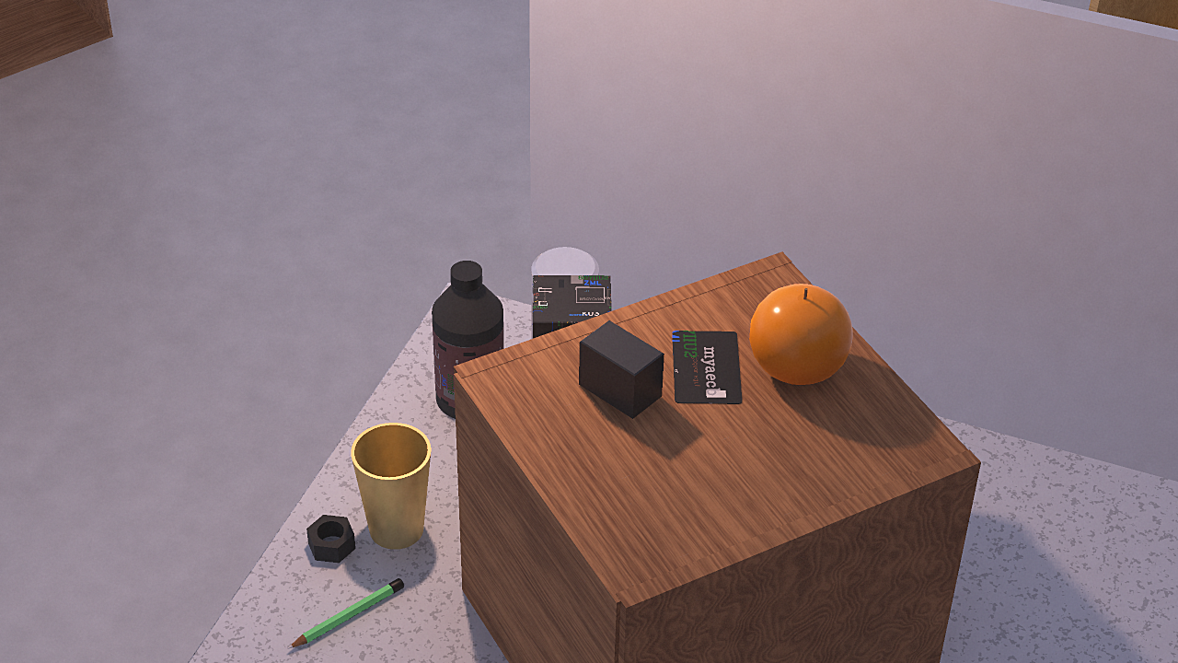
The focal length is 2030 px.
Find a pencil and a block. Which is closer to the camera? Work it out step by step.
Pencil: at (349, 612), depth ≈ 179.5 cm
Block: at (620, 368), depth ≈ 158.9 cm
Compare the depths: 158.9 < 179.5
Closer: block
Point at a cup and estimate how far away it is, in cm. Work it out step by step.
Pixel: (393, 482)
Opposite edges: (390, 423), (390, 548)
Size in the image = 548 − 423 = 125 px
True size ≈ 11.6 cm
Distance = focal length × true size / size in the image = 2030 × 11.6 / 125 = 188.4 cm
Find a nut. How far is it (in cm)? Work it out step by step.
Pixel: (329, 529)
Opposite edges: (307, 538), (353, 538)
Size in the image = 353 − 307 = 46 px
True size ≈ 4.2 cm
Distance = focal length × true size / size in the image = 2030 × 4.2 / 46 = 185.3 cm
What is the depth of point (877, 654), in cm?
168.8
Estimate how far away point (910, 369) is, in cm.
231.8
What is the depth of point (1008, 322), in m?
2.222
